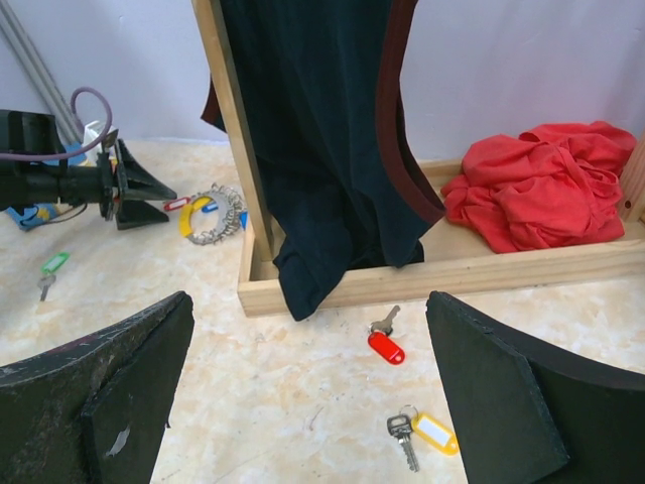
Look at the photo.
1. Operator question: is the silver key located at (399, 426) to the gripper's left in this view?
no
2. How far must the end effector move forward until its tips are level with the silver key located at (399, 426) (centimeters)? Number only.
3.1
3. Please report the distance between the fingertips and the yellow tag located at (426, 428). (Unit: centimeters) Number only.
29.6
4. Does the TCP fall short of the red tag located at (379, 342) after 6 centimeters along its heading?
yes
